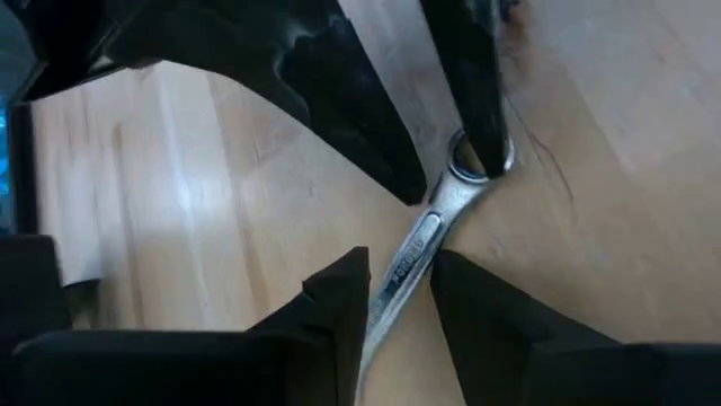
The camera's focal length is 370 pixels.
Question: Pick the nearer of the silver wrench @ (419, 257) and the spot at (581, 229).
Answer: The spot at (581, 229).

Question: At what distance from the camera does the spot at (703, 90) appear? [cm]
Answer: 6.9 centimeters.

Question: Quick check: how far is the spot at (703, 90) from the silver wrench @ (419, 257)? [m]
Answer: 0.067 meters.

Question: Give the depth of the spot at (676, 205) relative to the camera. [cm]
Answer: 6.4 centimeters.

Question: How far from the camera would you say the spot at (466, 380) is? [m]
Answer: 0.086 meters.

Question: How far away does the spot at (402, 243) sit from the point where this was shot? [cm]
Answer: 10.0 centimeters.

